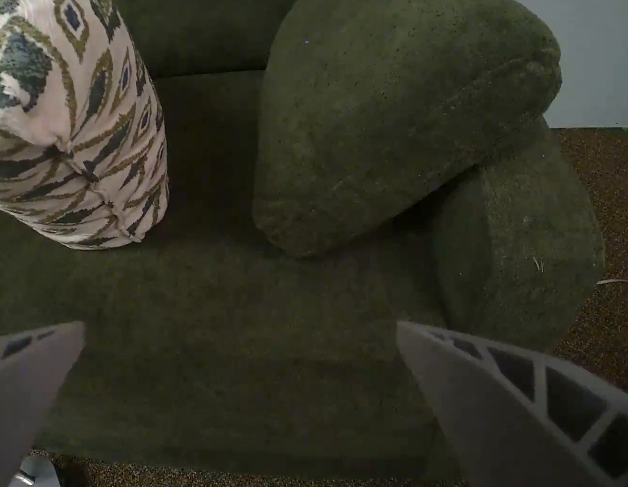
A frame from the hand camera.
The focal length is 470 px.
Prompt: Tell me by how much the spot at pixel column 615, row 223 is farther from the camera than the spot at pixel column 223, row 352.
A: 15.0 in
B: 111.5 in
C: 29.2 in
D: 57.1 in
Response: C

Prompt: The spot at pixel column 535, row 322 — depth?
A: 11.0 in
B: 16.3 in
Response: B

Prompt: Can you tell how far the spot at pixel column 346, row 408 is from the camera?
A: 18.8 in
B: 28.5 in
C: 43.0 in
D: 65.1 in
Response: A

Prompt: For this image, determine the depth of the spot at pixel column 223, row 407.
A: 19.5 in
B: 11.2 in
Response: A

